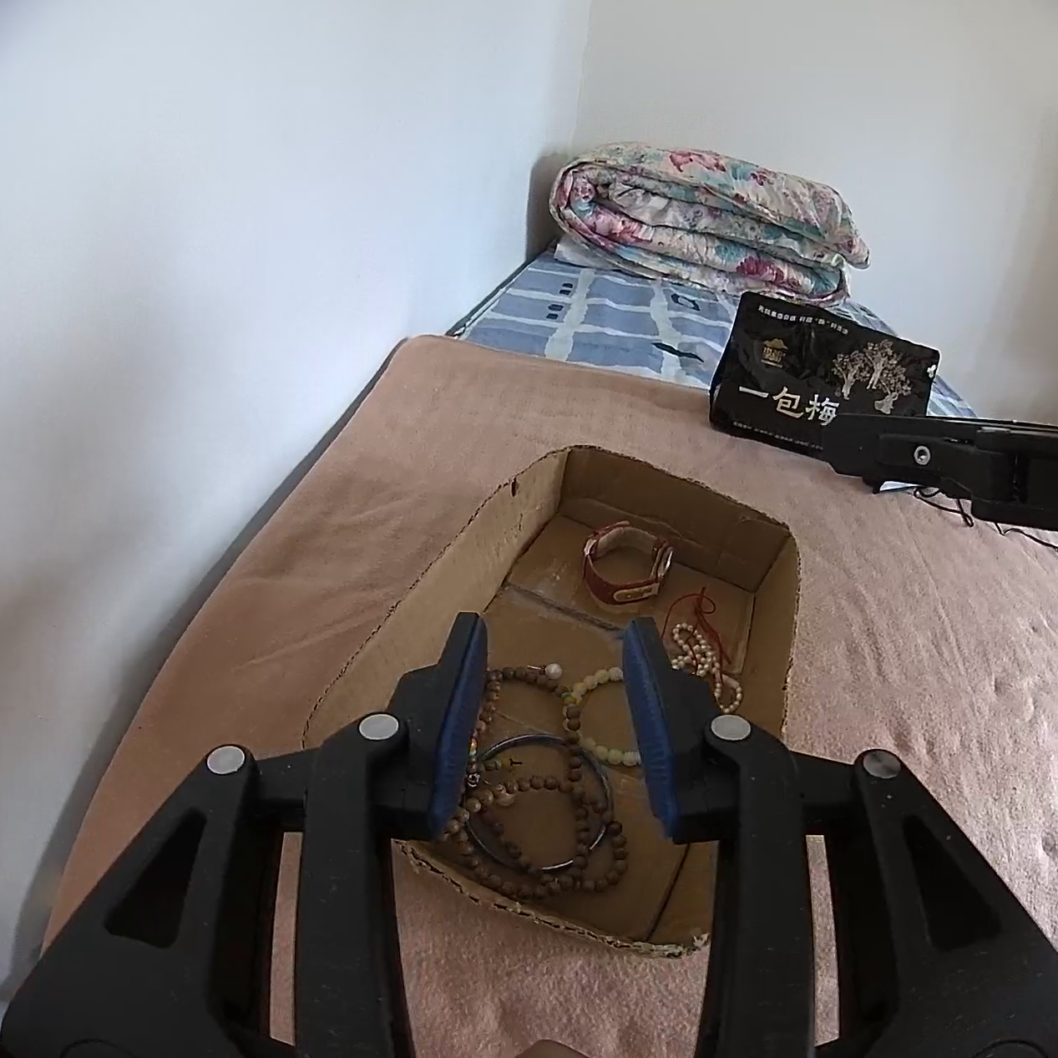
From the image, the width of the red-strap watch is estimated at 5.5 centimeters.
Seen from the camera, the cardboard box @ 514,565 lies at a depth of 32.7 centimeters.
